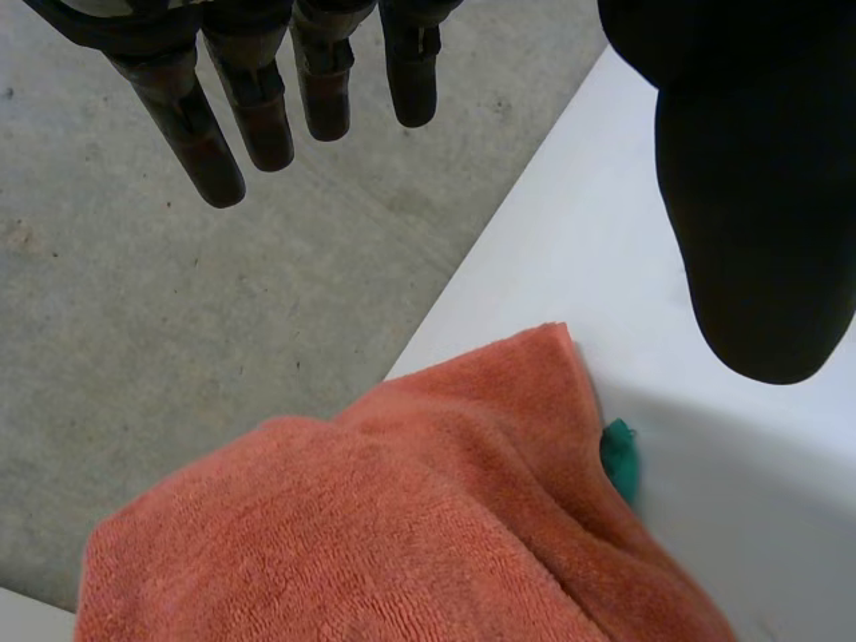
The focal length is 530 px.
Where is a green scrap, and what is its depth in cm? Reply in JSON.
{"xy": [618, 460], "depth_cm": 26.4}
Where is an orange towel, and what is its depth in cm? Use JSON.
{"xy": [375, 535], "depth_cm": 20.1}
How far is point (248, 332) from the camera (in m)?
0.611
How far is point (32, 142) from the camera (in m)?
0.523
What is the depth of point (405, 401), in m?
0.336
